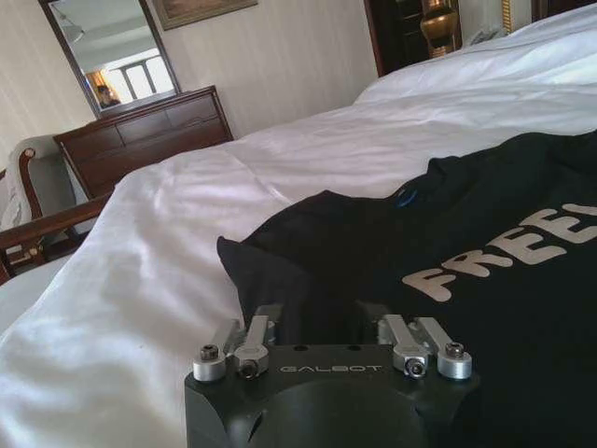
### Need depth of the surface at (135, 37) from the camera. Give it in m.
2.84

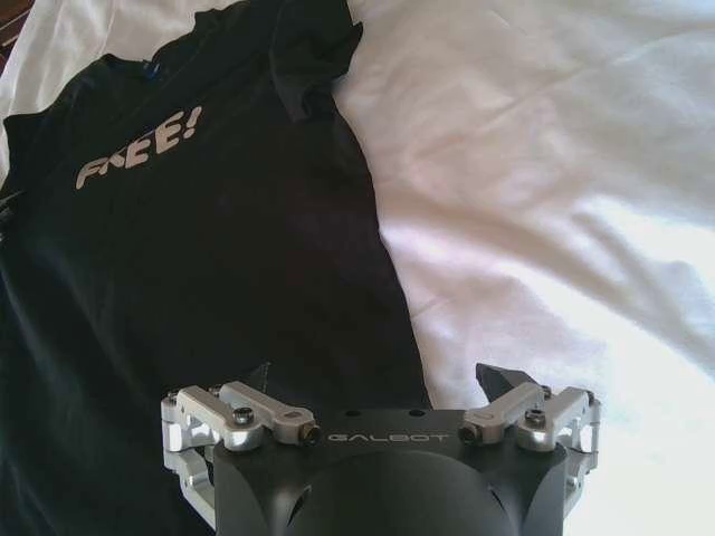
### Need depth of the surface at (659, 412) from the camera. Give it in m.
0.20

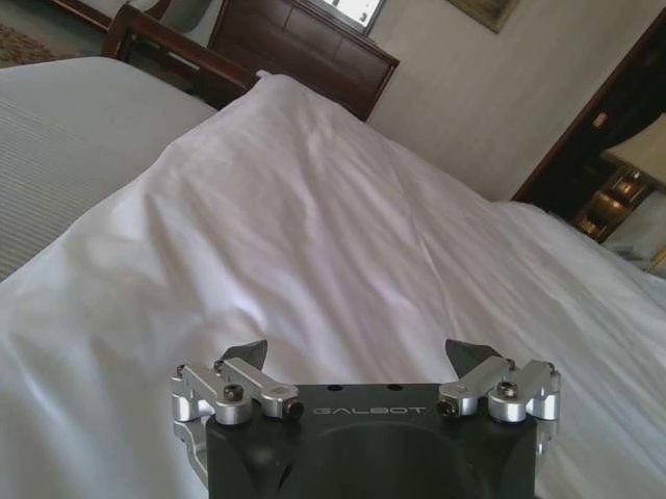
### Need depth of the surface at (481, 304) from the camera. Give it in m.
0.62

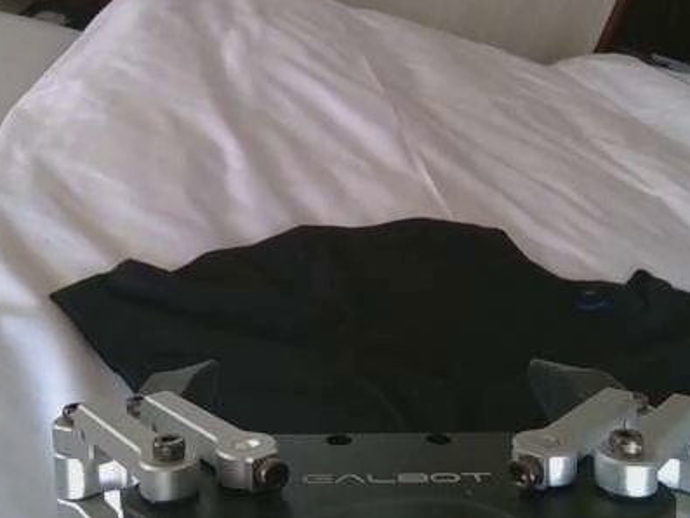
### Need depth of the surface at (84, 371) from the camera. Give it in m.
0.36

